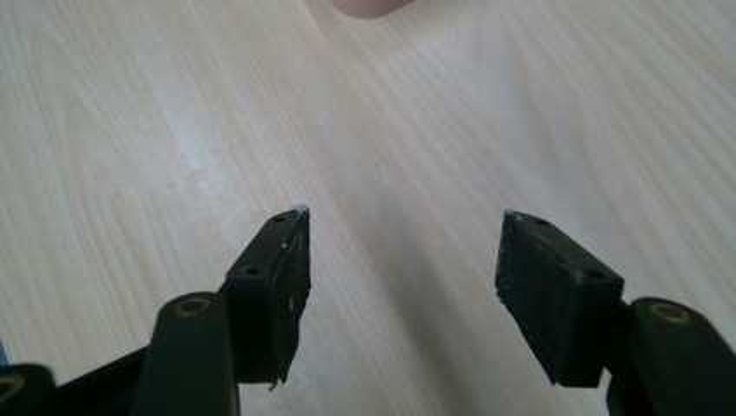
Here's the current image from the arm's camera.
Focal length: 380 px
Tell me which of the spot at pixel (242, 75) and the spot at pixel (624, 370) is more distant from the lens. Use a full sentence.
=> Out of the spot at pixel (242, 75) and the spot at pixel (624, 370), the one further from the camera is the spot at pixel (242, 75).
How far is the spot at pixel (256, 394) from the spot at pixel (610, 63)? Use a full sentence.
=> The estimated distance from the spot at pixel (610, 63) to the spot at pixel (256, 394) is 0.202 meters.
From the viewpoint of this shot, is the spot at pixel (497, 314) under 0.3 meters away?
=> yes
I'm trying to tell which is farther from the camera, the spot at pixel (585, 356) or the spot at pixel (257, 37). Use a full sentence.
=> Of the spot at pixel (585, 356) and the spot at pixel (257, 37), the one farther from the camera is the spot at pixel (257, 37).
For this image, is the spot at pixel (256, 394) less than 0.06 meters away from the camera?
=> no
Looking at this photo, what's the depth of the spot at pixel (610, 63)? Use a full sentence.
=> The spot at pixel (610, 63) has a depth from the camera of 0.160 meters.
